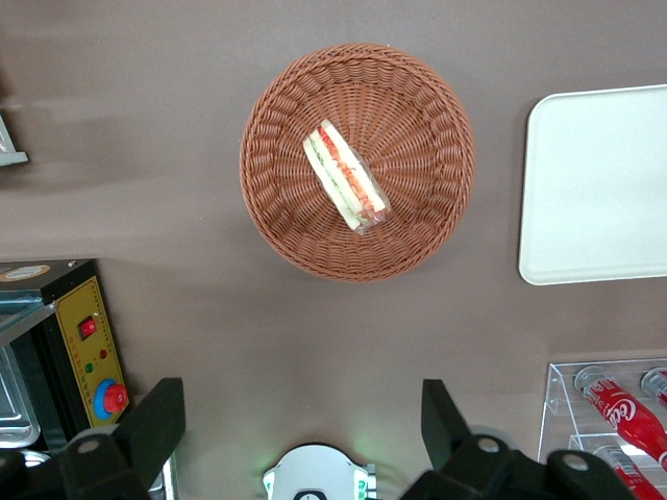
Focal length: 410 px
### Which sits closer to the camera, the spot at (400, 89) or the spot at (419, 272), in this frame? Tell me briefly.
Pretty sure it's the spot at (400, 89).

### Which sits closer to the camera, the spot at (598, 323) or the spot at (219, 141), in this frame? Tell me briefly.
Pretty sure it's the spot at (219, 141).

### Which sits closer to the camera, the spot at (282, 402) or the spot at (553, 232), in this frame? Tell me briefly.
Pretty sure it's the spot at (553, 232).

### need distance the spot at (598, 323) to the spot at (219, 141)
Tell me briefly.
25 in

